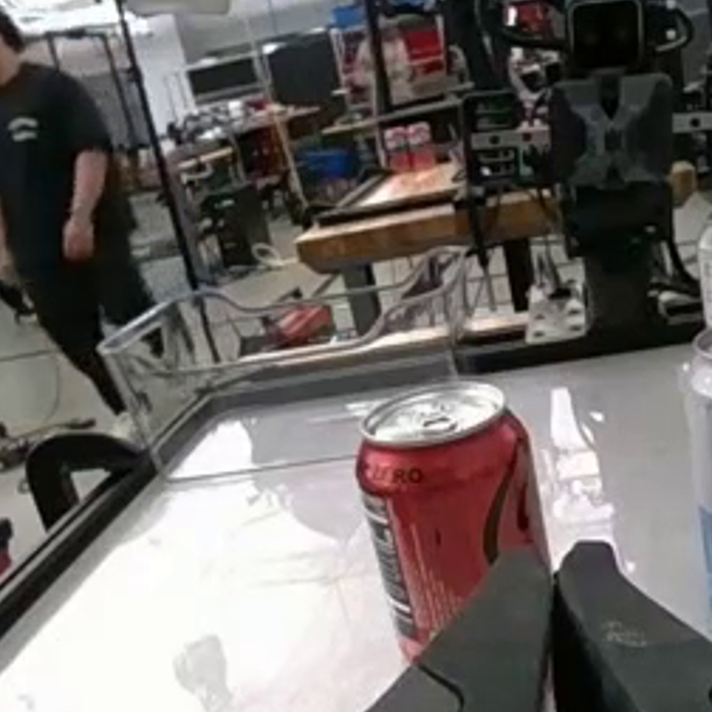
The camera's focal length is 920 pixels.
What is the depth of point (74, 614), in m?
0.518
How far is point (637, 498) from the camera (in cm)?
51.9
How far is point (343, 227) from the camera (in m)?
1.810
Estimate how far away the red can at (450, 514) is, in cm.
33.2
